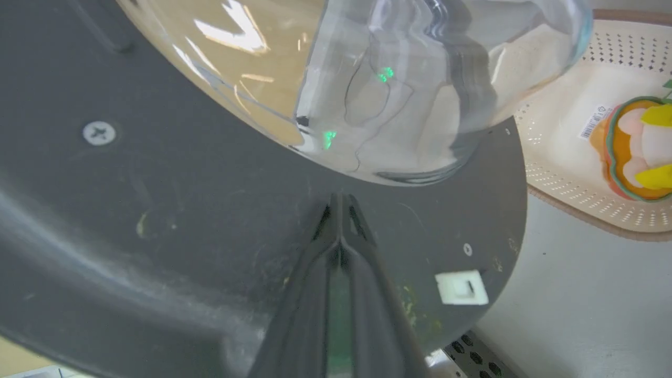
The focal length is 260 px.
camera-to-spot at (x=573, y=228) distance ... 0.43 metres
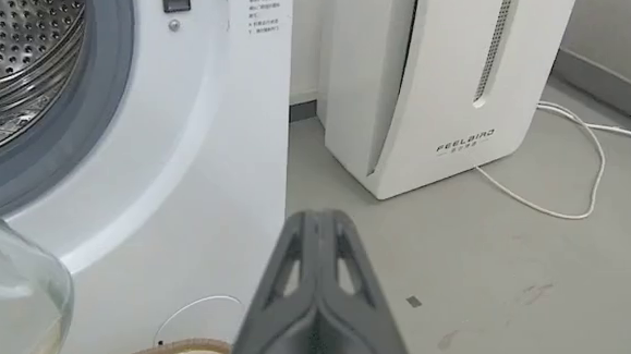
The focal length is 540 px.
camera-to-spot at (x=354, y=180) distance ... 1.05 metres
